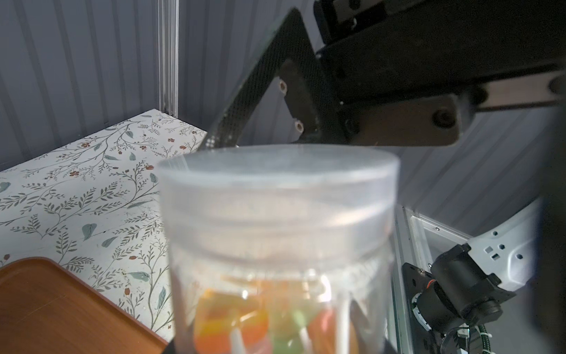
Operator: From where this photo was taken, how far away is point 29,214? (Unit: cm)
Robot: 34.7 cm
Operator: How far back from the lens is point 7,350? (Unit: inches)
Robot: 9.3 in
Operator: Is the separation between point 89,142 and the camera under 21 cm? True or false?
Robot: False
